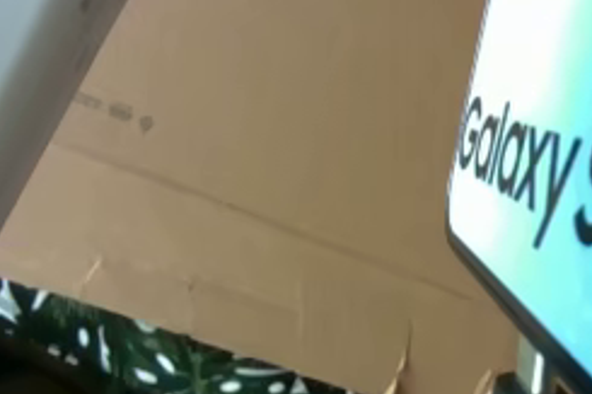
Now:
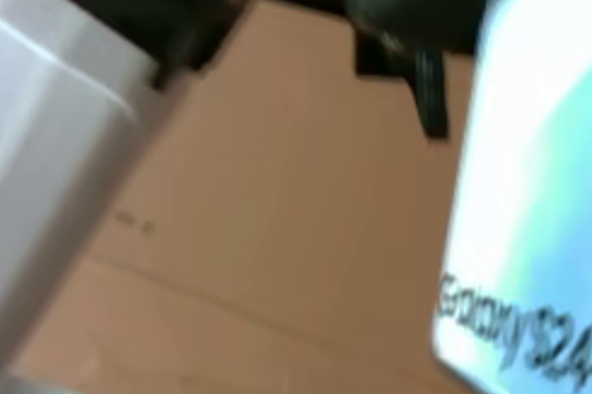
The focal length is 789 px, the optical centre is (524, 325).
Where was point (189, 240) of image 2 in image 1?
[190, 136]
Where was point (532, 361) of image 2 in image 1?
moved
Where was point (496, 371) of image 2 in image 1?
moved
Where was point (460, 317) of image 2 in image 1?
moved
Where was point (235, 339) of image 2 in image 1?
[243, 243]
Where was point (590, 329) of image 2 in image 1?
moved
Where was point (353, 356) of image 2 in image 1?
[368, 261]
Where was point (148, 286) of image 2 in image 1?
[148, 186]
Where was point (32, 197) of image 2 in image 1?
[6, 13]
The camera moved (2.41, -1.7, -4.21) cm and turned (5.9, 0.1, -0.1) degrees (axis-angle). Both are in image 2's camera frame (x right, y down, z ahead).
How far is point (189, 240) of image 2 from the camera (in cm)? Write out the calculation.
Match in image 1: (190, 136)
Lens distortion: small
With the camera's turn undone = (190, 136) rotated by (-5.9, -0.1, 0.1) degrees = (195, 219)
Parallax in y = 219 − 240 = -21 px
Pixels from centre = 219 − 325 = -106 px
Depth = (focal length × move down − pixels from centre × move ahead) / parallax = (789 × (-1.7) − (-106) × (-4.21)) / (-21) = (-1341.3 − 446.26) / (-21) = -1787.56 / (-21) = 85.1 cm
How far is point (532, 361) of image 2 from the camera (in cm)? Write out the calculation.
Match in image 1: it moved, so can't triangulate
Depth by eye ≈ 11.2 cm
